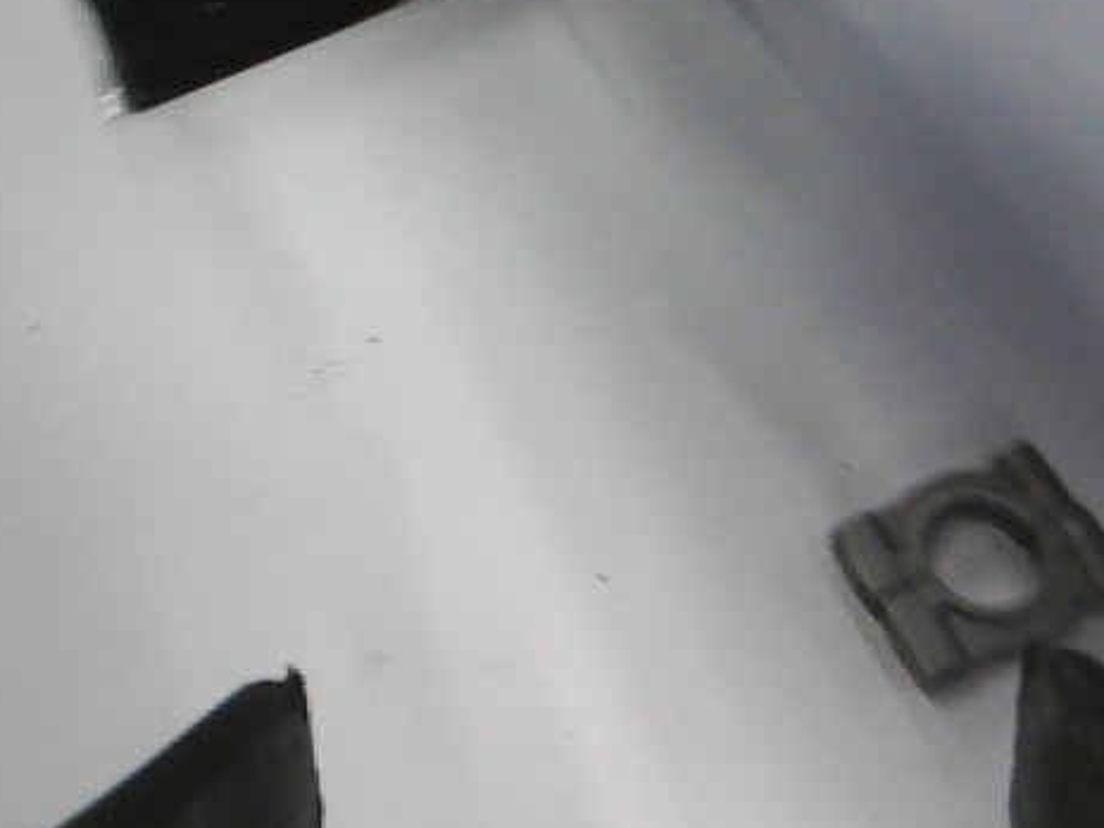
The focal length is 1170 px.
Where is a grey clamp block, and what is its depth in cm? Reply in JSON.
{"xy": [943, 631], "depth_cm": 24.9}
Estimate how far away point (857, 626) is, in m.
0.26
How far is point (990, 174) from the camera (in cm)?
32.0
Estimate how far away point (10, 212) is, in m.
0.34
